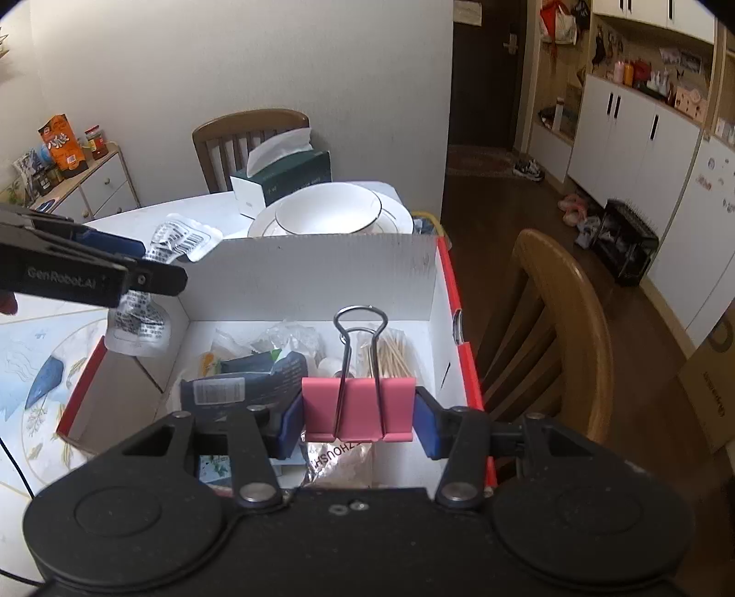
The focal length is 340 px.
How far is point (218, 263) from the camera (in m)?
0.309
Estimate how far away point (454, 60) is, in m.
2.071
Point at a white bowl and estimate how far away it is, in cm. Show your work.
Position in the image: (330, 208)
Edge pixels: (275, 209), (381, 207)
Size in pixels = √((381 − 275)² + (209 − 207)²) = 106 px
Real size ≈ 11.9 cm
Depth = focal length × real size / size in pixels = 340 × 11.9 / 106 = 38.2 cm
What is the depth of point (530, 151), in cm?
244.7
